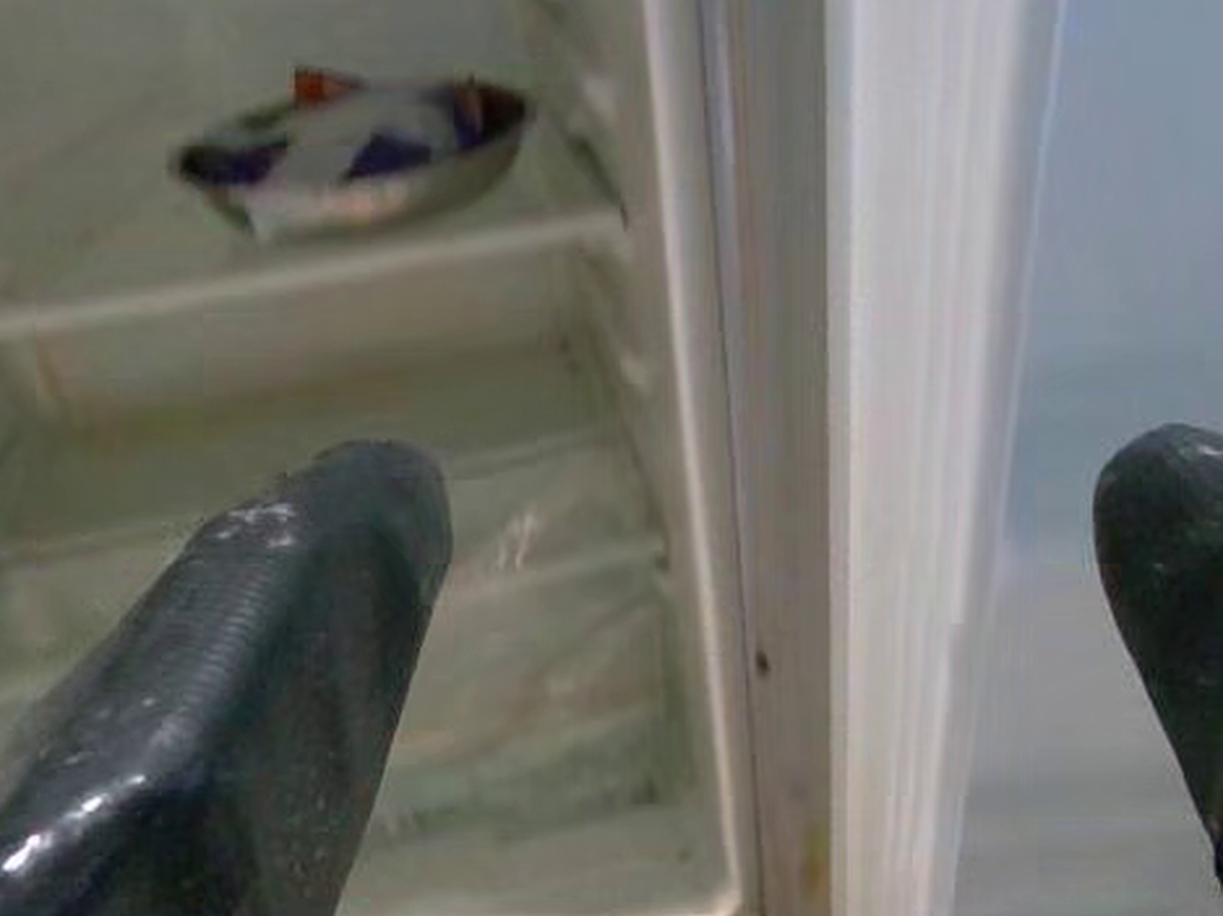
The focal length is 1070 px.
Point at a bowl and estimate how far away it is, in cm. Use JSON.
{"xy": [353, 144], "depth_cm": 45.6}
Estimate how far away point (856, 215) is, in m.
0.290
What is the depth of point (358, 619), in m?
0.077
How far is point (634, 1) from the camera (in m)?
0.346
